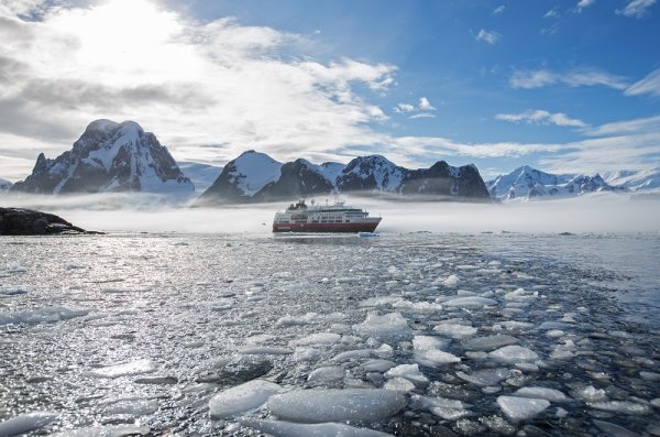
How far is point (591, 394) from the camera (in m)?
4.078
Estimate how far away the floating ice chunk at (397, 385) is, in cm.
444.1
